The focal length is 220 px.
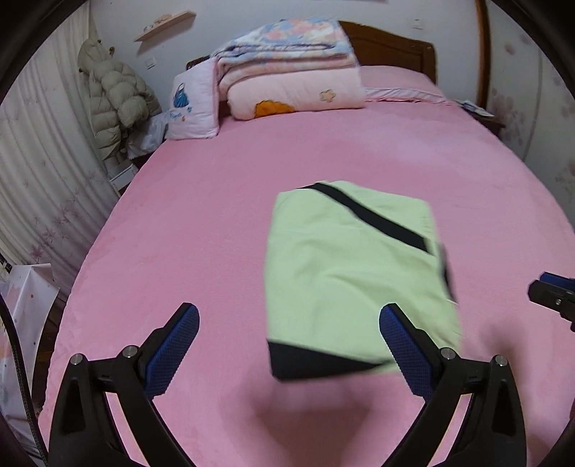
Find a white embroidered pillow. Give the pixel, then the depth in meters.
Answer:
(194, 104), 0.823 meters

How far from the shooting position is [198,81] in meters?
0.753

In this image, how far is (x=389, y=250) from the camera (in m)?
0.293

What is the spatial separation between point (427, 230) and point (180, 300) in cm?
47.5

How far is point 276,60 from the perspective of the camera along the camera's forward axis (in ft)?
2.342

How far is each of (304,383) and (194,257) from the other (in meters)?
0.350

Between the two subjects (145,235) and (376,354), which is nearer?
(376,354)

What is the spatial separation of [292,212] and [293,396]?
294 millimetres

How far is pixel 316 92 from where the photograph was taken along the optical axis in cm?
81.2

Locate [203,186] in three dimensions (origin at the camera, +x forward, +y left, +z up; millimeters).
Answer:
(638, 258, 177)

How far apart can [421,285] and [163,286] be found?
494mm

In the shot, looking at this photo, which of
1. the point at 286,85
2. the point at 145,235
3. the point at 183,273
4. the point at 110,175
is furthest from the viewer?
the point at 110,175

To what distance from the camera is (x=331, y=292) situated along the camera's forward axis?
0.275 m

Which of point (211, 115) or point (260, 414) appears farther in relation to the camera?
point (211, 115)

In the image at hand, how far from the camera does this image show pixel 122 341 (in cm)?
35.8

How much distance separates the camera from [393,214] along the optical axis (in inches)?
12.89

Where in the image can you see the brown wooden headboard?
[391,46]

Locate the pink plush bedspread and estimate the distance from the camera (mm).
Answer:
(179, 222), 553 mm

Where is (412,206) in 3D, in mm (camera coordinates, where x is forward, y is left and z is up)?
(334, -220, 65)

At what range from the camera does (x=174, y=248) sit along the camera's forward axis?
497 millimetres
